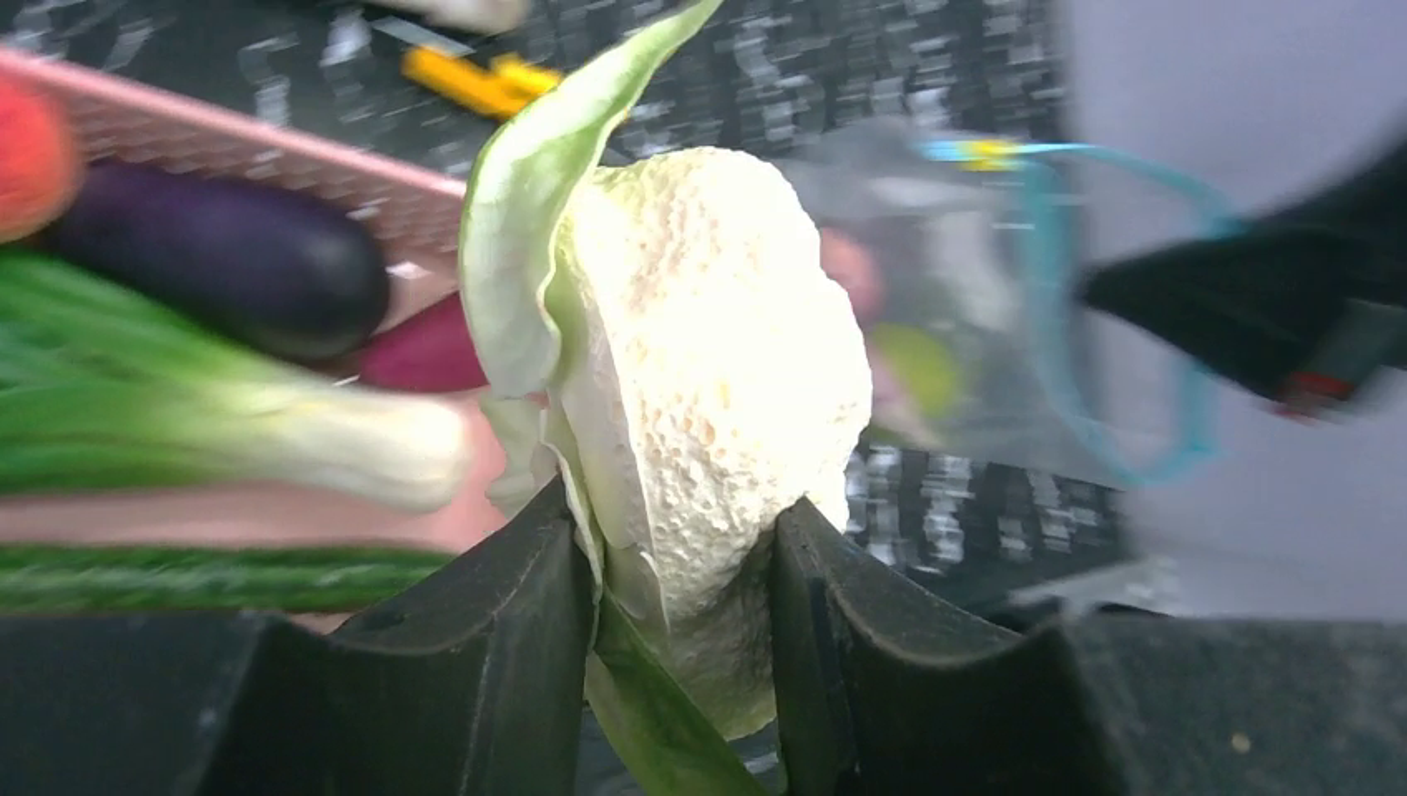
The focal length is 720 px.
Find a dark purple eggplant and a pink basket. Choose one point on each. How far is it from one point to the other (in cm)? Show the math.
Dark purple eggplant: pixel (236, 249), depth ~ 28.4 cm
Pink basket: pixel (143, 125), depth ~ 27.2 cm
Offset across the image ~ 5.3 cm
Depth offset = 28.4 - 27.2 = 1.2 cm
Straight-line distance = sqrt(offset across the image**2 + depth offset**2) = sqrt(5.3**2 + 1.2**2) = 5.4 cm
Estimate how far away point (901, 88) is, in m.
0.621
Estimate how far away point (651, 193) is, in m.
0.115
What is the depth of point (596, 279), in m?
0.109
